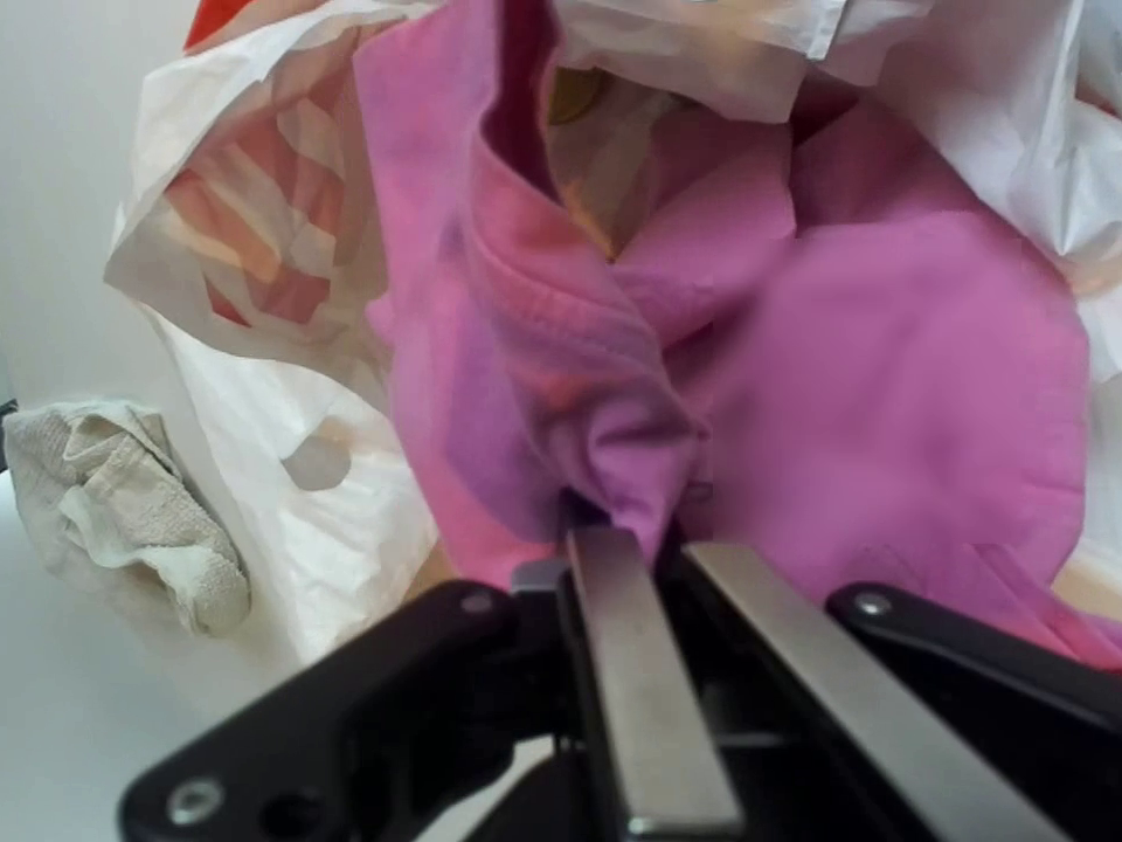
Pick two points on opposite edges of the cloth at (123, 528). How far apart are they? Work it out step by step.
Physical size ≈ 19.9 cm
Edge pixels: (54, 405), (173, 617)
Size in the image = √((173 - 54)² + (617 - 405)²) = 243 px
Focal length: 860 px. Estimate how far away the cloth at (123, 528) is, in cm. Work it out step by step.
Distance from the camera = focal length · physical size / size in the image = 860 · 19.9 / 243 = 70.4 cm
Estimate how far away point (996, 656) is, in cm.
10.9
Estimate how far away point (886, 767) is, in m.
0.08
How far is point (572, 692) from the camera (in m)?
0.11
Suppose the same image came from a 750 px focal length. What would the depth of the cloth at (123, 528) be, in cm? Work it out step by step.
Distance from the camera = focal length · physical size / size in the image = 750 · 19.9 / 243 = 61.4 cm
